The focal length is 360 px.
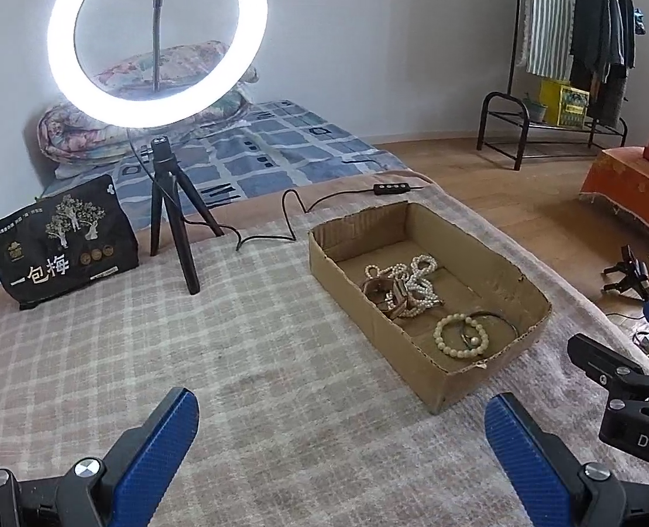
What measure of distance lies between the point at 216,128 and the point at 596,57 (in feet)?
7.03

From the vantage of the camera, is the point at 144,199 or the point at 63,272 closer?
the point at 63,272

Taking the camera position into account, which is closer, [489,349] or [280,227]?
[489,349]

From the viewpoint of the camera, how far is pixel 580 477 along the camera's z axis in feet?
0.19

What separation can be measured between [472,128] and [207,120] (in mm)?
1737

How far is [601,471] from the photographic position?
5.6 cm

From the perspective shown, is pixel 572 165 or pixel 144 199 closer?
pixel 144 199

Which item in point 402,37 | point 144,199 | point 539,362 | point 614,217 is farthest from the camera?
point 402,37

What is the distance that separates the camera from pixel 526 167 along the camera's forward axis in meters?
1.75

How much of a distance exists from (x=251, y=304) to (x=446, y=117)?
2.02 metres

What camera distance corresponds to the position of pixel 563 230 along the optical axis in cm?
120.9

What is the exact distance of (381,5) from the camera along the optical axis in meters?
1.47

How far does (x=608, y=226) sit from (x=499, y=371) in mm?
1475

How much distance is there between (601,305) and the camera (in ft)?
2.83

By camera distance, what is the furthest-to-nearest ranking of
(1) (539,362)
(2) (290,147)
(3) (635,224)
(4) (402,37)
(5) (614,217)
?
(4) (402,37), (5) (614,217), (3) (635,224), (2) (290,147), (1) (539,362)

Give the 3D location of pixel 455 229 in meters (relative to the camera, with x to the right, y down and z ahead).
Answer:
(0.168, -0.046, 0.444)

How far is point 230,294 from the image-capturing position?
1.445ft

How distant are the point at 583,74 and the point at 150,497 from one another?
2.77 meters

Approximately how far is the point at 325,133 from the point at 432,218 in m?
0.72

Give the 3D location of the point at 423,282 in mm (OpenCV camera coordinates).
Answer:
(123, 23, 437)

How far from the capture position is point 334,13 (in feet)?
4.70

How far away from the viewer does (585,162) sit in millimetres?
1983

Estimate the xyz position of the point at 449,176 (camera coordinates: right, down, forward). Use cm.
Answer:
(58.0, -41.6, 158.6)
